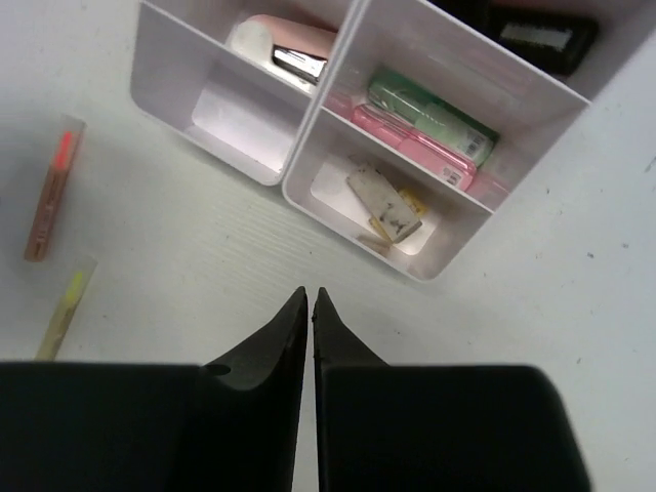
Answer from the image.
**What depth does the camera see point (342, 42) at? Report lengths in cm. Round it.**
17cm

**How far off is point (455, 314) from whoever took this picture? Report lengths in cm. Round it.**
28cm

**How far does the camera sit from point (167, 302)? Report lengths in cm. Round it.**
30cm

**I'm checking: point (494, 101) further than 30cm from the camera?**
no

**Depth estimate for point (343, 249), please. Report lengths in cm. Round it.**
28cm

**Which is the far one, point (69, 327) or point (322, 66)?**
point (69, 327)

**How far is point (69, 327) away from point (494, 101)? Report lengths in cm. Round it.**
34cm

